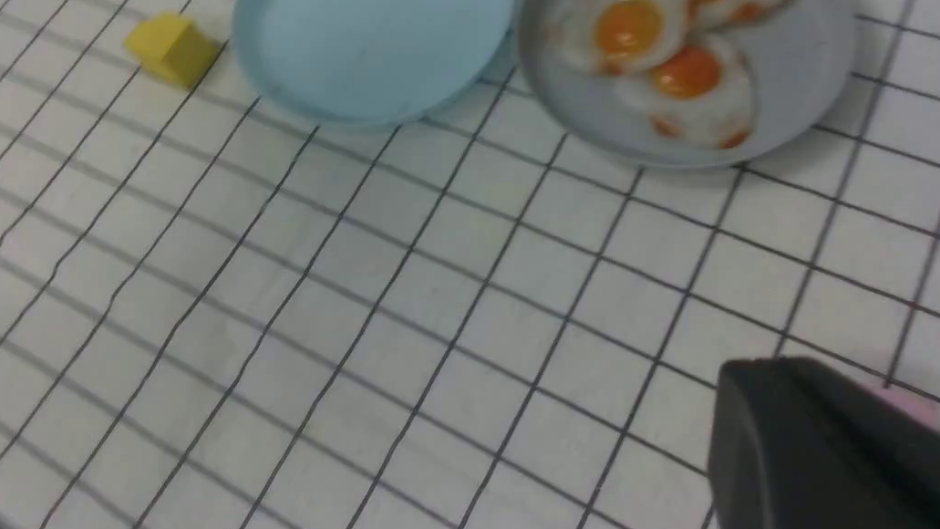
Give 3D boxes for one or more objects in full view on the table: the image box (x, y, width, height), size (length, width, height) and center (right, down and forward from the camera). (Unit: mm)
1. yellow block: [124, 13, 94, 76], [41, 38, 35], [-196, -139, 534] mm

